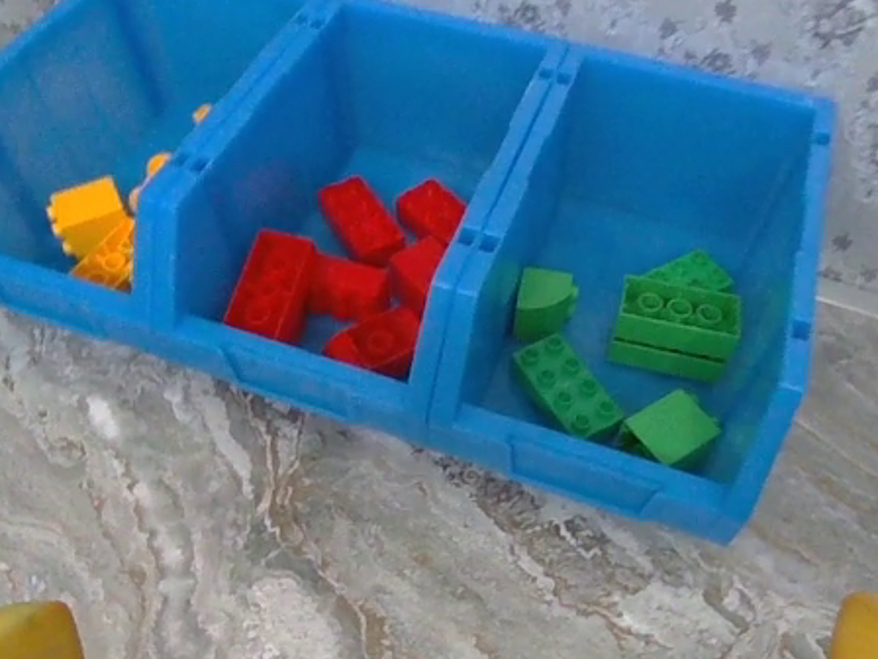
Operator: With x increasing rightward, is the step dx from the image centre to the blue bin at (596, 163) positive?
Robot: Yes
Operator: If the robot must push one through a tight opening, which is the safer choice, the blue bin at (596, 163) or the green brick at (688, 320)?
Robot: The green brick
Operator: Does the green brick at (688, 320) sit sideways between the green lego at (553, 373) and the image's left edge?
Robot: No
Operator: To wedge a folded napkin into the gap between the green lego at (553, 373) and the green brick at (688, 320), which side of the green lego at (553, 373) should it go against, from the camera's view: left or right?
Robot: Right
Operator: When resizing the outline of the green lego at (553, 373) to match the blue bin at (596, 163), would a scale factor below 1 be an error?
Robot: Yes
